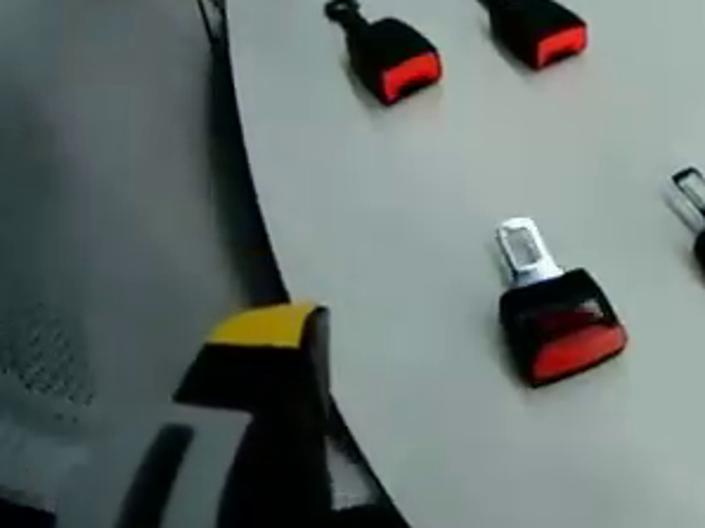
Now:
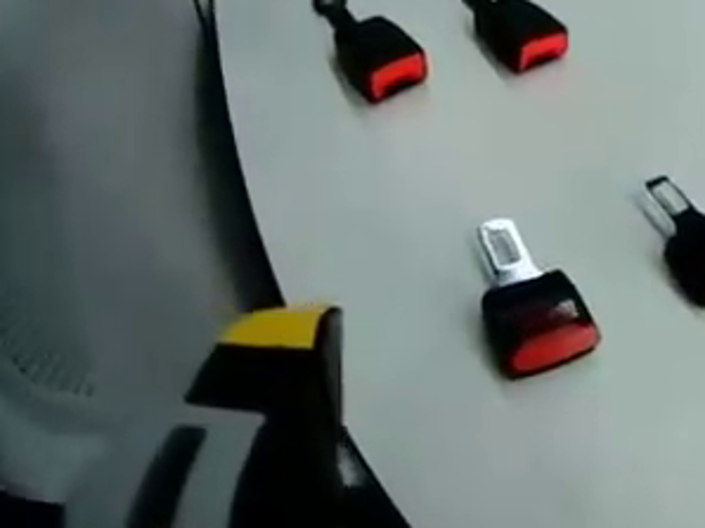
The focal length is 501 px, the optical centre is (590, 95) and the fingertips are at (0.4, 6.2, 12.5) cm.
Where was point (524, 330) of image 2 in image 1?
[545, 333]
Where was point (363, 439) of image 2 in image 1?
[372, 453]
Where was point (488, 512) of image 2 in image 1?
[511, 526]
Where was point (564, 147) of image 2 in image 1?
[585, 143]
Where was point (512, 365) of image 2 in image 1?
[533, 372]
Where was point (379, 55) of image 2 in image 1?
[391, 55]
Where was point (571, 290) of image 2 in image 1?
[595, 289]
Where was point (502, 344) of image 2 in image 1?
[522, 349]
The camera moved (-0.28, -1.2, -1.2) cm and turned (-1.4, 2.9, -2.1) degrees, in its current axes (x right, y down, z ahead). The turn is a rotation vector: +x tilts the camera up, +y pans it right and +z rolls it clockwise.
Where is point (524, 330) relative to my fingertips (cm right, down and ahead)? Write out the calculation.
In image 1: (545, 333)
Lens distortion: too large to triangulate
Depth ≈ 21.6 cm
Right of the camera ≈ -3.1 cm
Down from the camera ≈ 11.1 cm
Offset = (right, down, depth) − fingertips = (-3.1, 11.1, 21.6) − (0.4, 6.2, 12.5) = (-3.5, 4.9, 9.1) cm
Between the fingers? no
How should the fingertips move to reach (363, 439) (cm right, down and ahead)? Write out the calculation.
In image 1: (372, 453)
Lens distortion: too large to triangulate
Depth ≈ 17.7 cm
Right of the camera ≈ -10.7 cm
Down from the camera ≈ 16.2 cm
Offset = (right, down, depth) − fingertips = (-10.7, 16.2, 17.7) − (0.4, 6.2, 12.5) = (-11.1, 10.0, 5.2) cm
Between the fingers? no
